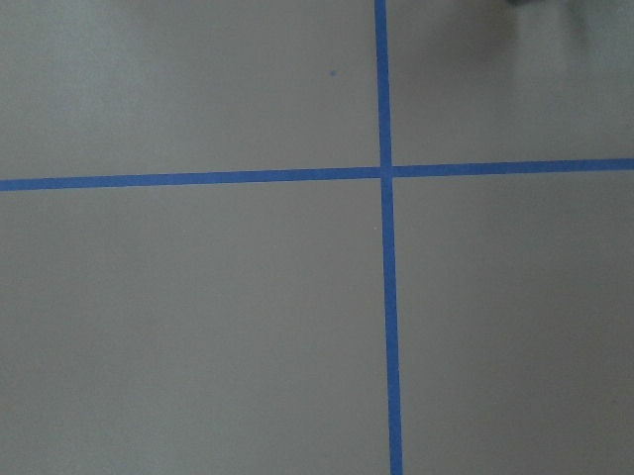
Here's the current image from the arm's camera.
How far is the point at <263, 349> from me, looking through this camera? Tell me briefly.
Approximately 0.390 meters.
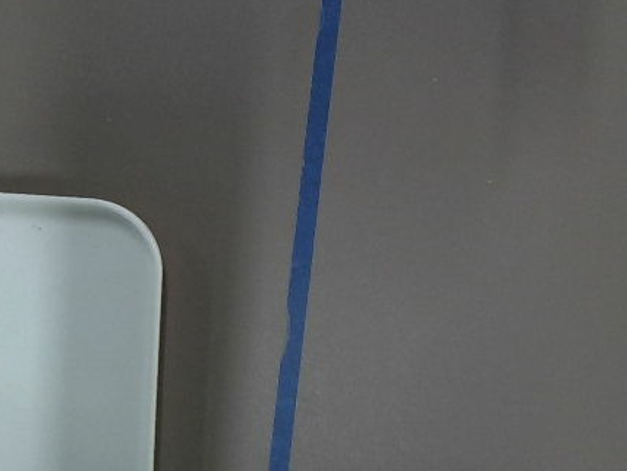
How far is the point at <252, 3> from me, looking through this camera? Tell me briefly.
Approximately 0.319 meters.
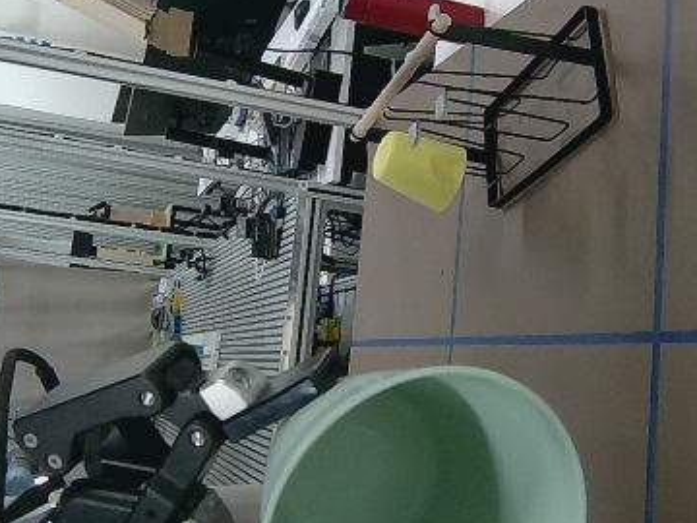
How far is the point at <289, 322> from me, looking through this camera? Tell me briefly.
Approximately 2.078 meters.
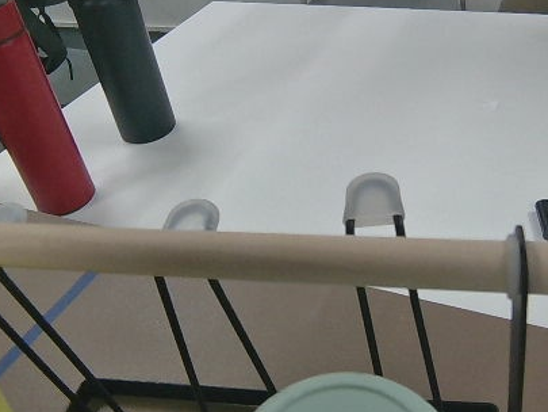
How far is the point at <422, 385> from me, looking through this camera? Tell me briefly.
Approximately 0.334 meters.
